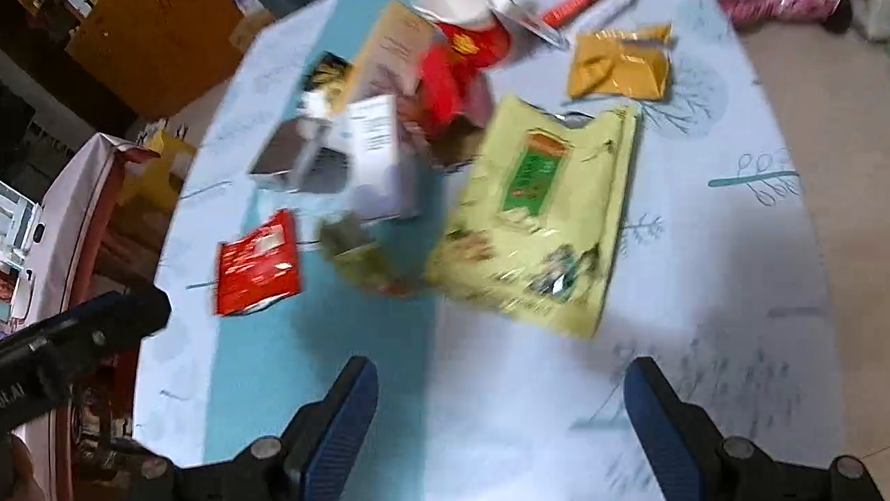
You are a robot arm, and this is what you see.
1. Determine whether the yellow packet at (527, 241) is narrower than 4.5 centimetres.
No.
